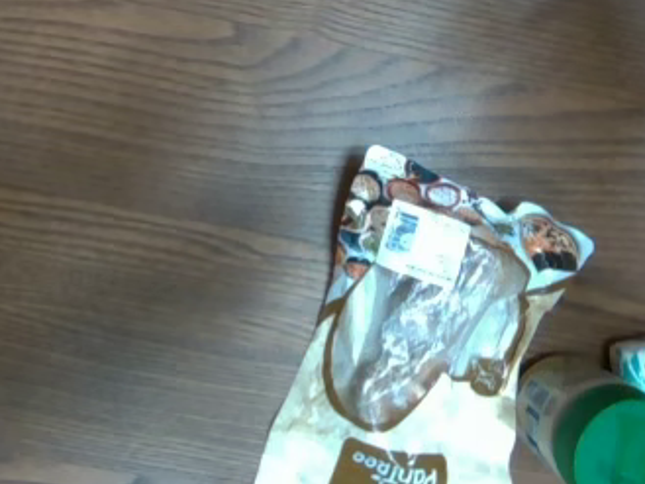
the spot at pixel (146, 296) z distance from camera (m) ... 0.391
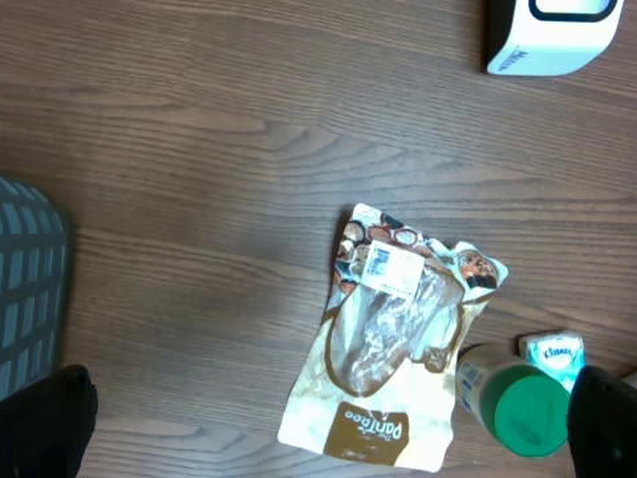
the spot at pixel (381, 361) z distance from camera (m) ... 0.377
